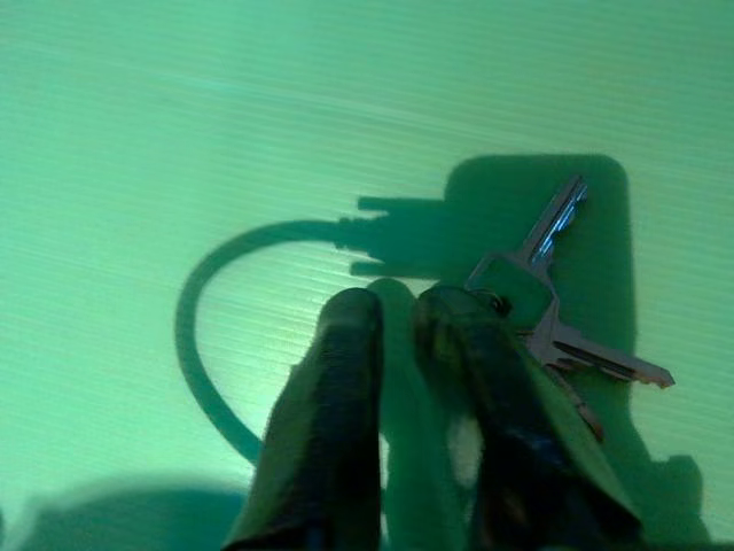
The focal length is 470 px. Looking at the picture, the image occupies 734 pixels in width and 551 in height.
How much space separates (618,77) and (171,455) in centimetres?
15.1

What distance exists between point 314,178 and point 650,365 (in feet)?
0.307

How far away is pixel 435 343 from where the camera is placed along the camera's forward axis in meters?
0.100

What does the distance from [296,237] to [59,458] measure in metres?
0.088

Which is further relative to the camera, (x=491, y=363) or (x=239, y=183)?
(x=239, y=183)

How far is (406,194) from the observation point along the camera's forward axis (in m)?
0.120

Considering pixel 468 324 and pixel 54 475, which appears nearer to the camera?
pixel 468 324

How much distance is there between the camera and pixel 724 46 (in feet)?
0.378

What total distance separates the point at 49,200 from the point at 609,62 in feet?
0.515

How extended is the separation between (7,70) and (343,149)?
0.103 metres

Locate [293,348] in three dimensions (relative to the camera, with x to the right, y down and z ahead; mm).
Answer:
(-19, 19, 120)

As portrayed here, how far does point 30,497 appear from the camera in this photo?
0.407 feet

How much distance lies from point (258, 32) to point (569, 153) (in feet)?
0.295

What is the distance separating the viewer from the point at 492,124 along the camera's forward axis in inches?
4.65

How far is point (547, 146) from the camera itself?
0.117 meters

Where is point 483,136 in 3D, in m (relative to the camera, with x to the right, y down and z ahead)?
(0.030, -0.036, 0.118)

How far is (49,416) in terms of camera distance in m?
0.126

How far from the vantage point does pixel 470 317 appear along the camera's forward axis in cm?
9.2

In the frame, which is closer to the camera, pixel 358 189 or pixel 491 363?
pixel 491 363

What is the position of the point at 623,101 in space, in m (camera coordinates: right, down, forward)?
(0.064, -0.044, 0.115)

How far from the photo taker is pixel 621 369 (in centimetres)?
10.6
